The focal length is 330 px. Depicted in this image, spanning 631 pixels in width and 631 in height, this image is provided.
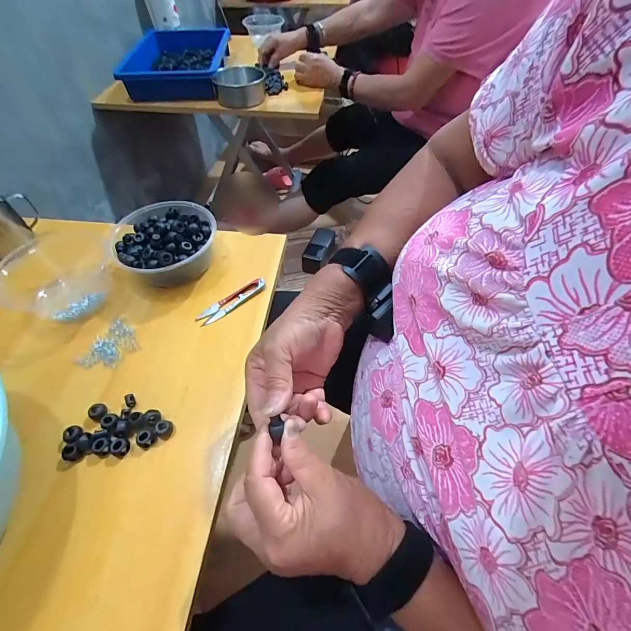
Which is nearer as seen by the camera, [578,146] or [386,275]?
[578,146]

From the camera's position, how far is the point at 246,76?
84.7 centimetres

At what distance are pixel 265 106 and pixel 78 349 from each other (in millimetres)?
726

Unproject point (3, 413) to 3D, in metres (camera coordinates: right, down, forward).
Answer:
(-0.272, 0.086, 0.290)

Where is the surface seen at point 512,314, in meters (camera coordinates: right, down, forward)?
(0.101, 0.000, 0.170)

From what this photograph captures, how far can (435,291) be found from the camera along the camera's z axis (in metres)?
0.21

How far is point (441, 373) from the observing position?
20.0 centimetres

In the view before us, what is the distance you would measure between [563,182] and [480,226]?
4.5 cm

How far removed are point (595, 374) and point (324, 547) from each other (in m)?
0.19

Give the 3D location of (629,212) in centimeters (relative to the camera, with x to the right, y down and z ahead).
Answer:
(12.1, -4.0, 12.9)

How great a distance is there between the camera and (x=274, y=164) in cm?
153.6

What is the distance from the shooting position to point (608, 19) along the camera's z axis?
0.490 ft

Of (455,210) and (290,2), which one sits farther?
(290,2)

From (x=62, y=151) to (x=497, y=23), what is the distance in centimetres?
94.8

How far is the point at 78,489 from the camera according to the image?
0.33 meters

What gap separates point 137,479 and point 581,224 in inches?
15.83

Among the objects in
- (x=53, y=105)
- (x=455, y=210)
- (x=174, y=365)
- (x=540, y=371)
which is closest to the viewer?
(x=540, y=371)

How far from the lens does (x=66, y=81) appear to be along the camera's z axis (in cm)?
74.2

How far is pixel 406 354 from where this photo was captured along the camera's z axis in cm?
23.1

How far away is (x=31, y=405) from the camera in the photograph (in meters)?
0.37

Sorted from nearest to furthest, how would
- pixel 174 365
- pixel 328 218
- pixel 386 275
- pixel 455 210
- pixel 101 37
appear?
pixel 455 210
pixel 386 275
pixel 174 365
pixel 101 37
pixel 328 218

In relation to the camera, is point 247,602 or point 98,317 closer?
point 247,602

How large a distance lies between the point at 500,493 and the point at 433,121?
947 mm
